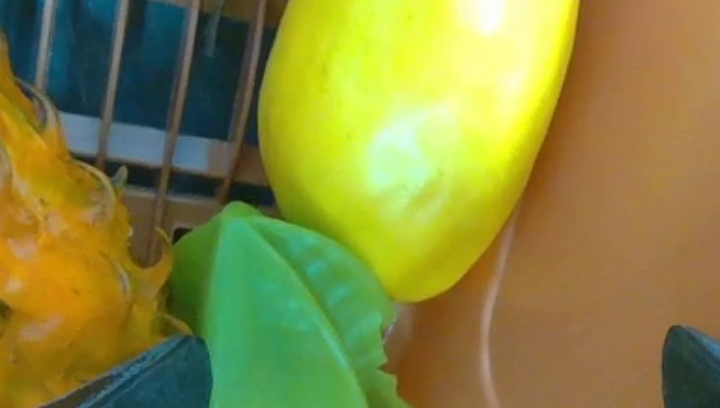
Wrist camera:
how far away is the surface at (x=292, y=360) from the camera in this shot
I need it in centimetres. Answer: 17 centimetres
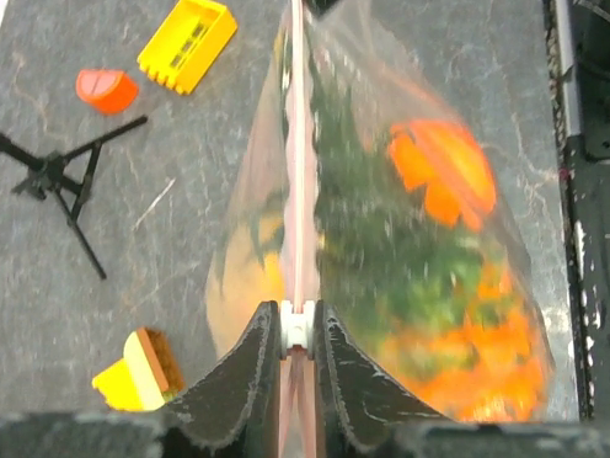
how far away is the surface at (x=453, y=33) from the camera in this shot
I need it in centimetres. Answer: 52 centimetres
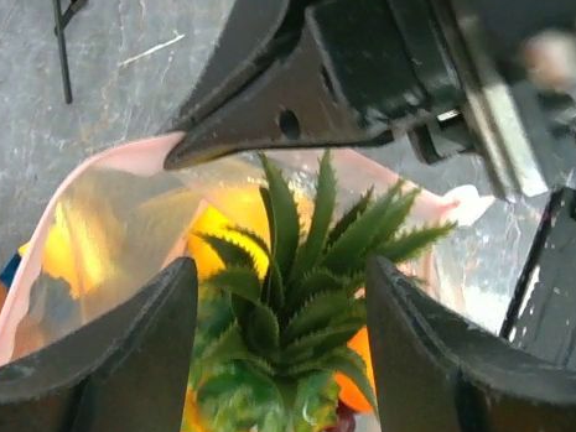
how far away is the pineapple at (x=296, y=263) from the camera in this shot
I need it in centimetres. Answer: 19 centimetres
